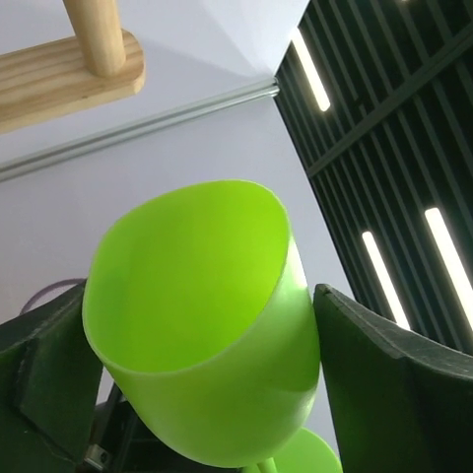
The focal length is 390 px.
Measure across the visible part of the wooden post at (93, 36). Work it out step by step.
Physical size: about 2.6 cm
Edge pixels: (78, 40), (120, 30)
Size in the image = sqrt((120 - 78)^2 + (40 - 30)^2) = 43 px
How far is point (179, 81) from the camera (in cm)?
74.2
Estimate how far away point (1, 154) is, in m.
0.760
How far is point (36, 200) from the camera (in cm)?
82.3
